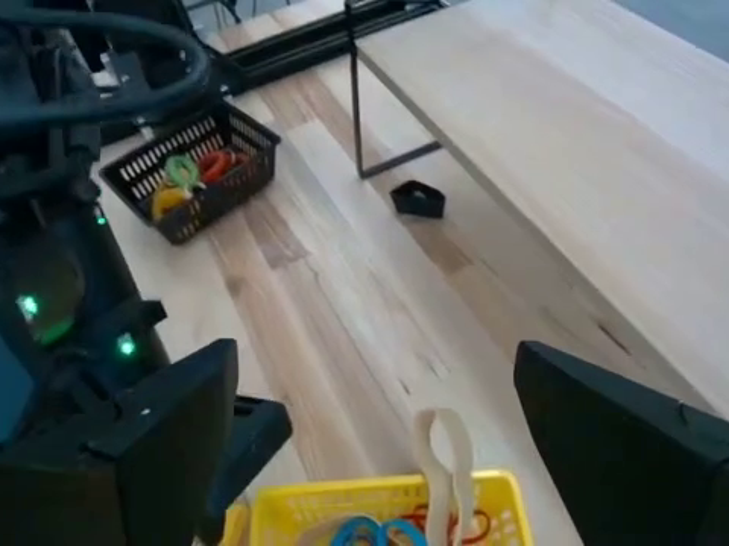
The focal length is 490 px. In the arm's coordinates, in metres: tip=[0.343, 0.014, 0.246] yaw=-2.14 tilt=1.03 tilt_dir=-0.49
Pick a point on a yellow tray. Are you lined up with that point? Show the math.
Yellow tray: pixel (375, 508)
Spot straight below the gripper: (395, 493)
Error right in the image ~ -0.013 m
Error up in the image ~ 0.021 m, after correcting for the viewing angle (in raw pixels, the point is below the landing spot)
Image right, in the arm's axes = (cos(yaw), sin(yaw)) = (cos(-2.14), sin(-2.14)) = (-0.539, -0.842)
Image up, in the arm's axes = (-sin(yaw), cos(yaw)) = (0.842, -0.539)
Move = error right * image right + error up * image up = -0.013 * (-0.539, -0.842) + 0.021 * (0.842, -0.539) = (0.025, 0.000) m
New position = tip + move = (0.343, 0.014) + (0.025, 0.000) = (0.368, 0.014) m
Length of the move = sqrt(0.025**2 + 0.000**2) = 0.025 m
Lined up (within 0.02 m)? 0.025 >= 0.02, so no
